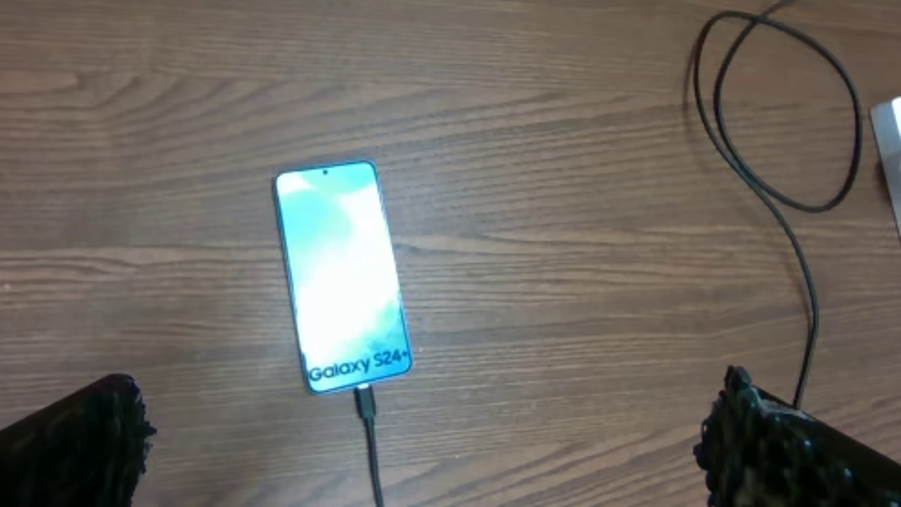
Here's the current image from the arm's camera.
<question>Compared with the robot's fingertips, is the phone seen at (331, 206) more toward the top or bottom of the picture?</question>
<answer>Top.</answer>
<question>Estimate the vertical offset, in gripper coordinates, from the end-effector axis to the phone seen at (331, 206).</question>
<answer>4.8 inches down.</answer>
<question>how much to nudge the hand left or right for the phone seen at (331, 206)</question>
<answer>3.0 inches to the left.</answer>
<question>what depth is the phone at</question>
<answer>16.9 inches.</answer>
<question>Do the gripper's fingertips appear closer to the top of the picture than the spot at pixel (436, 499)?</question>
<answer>Yes.</answer>
